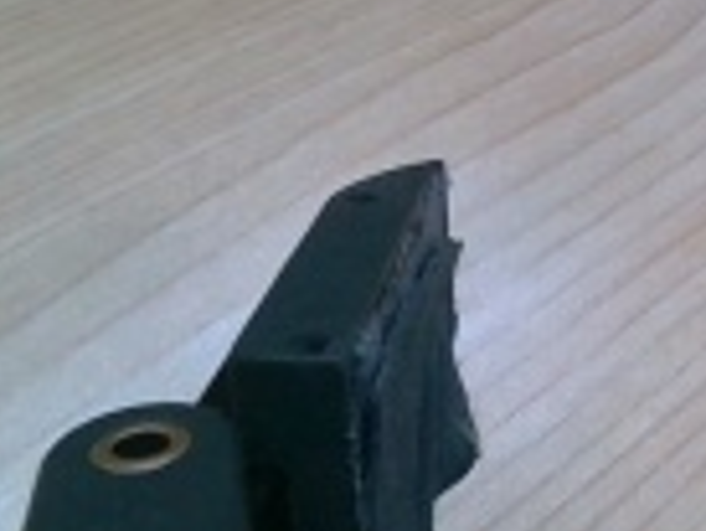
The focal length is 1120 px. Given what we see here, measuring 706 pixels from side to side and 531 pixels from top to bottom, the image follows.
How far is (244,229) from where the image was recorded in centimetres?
17.0

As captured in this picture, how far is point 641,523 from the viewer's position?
0.511ft

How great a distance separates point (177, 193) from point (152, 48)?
0.03m

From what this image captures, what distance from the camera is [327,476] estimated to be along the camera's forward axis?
7.7cm

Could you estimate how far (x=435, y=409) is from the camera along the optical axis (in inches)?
3.71

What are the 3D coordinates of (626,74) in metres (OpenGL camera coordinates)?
(0.048, 0.033, -0.190)

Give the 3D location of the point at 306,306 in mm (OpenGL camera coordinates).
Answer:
(-3, -3, -82)

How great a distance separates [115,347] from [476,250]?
2.08 inches

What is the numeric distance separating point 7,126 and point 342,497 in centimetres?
11.4

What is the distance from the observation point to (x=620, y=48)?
19.3 cm

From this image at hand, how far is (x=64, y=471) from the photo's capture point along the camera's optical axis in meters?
0.07

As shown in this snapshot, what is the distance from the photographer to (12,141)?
173 mm

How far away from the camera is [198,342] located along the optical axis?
162 millimetres

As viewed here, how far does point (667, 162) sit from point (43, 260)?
9.7 centimetres

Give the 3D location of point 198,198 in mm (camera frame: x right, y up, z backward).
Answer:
(-21, 10, -172)

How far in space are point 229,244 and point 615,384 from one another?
6.0 centimetres

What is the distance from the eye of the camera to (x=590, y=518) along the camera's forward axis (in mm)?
155
